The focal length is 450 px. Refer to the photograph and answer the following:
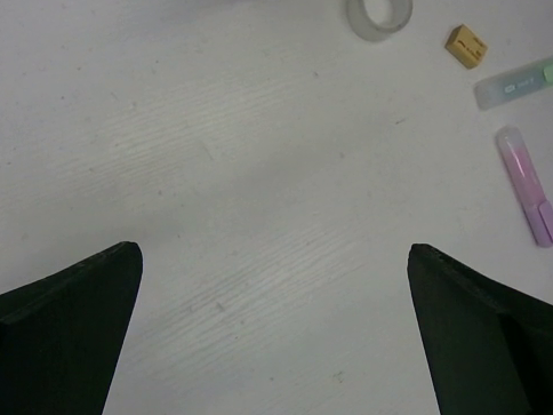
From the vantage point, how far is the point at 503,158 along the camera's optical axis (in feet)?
1.318

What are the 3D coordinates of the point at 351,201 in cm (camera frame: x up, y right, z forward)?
(0.4, 5.8, 34.5)

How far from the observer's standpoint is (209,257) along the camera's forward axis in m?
0.305

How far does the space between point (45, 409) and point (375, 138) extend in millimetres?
304

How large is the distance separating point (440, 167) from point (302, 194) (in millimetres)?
132

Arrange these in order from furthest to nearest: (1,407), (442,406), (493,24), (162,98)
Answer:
(493,24) > (162,98) > (442,406) > (1,407)

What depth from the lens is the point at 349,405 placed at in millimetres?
343

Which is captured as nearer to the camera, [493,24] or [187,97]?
[187,97]

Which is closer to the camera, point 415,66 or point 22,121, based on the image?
point 22,121

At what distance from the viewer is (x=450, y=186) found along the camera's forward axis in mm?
380

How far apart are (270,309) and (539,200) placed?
10.67 inches

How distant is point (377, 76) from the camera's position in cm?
35.4

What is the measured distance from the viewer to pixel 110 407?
0.282 metres

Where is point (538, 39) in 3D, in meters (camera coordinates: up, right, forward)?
(0.163, 0.255, 0.420)

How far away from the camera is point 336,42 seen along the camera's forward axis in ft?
1.119

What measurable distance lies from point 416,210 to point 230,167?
0.161 meters

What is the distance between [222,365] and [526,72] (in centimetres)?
36.6

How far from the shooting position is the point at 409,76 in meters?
0.365

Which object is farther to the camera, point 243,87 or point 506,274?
point 506,274

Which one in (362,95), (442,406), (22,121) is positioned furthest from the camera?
(362,95)

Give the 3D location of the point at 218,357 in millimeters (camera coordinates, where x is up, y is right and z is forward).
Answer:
(-102, -39, 307)

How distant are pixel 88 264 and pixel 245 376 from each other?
0.720 ft

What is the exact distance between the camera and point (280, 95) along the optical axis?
0.324 metres
